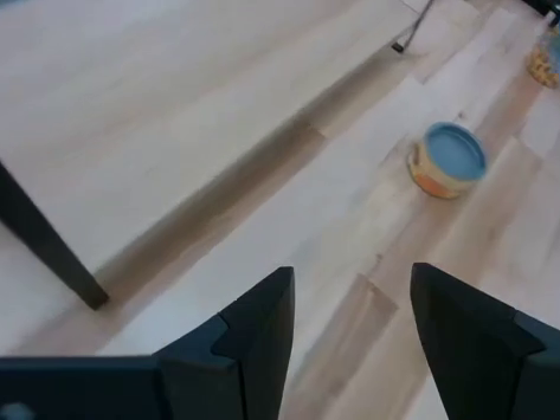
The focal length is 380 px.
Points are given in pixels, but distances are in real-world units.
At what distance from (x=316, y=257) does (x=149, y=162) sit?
136 mm

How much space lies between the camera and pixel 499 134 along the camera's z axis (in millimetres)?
406

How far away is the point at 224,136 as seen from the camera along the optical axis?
0.272m

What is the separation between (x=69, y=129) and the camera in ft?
0.819

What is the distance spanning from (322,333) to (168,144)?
0.543 ft

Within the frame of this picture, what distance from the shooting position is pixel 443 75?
437 mm

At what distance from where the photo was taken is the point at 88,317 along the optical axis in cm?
24.6

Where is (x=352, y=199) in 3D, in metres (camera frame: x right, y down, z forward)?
(0.063, -0.009, 0.327)

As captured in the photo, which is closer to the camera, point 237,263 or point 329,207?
point 237,263

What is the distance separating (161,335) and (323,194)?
0.535 ft

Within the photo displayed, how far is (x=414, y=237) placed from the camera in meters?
0.320

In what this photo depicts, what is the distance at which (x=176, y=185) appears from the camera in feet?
0.811

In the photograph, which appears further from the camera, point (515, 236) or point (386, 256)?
point (515, 236)

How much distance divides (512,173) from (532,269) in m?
0.108

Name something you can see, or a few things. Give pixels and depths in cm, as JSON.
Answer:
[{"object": "pale-topped orange can", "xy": [449, 157], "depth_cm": 33.4}]

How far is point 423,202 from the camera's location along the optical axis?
340mm

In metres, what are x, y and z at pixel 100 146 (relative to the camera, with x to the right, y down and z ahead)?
(-0.111, -0.040, 0.249)

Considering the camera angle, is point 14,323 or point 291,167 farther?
point 291,167
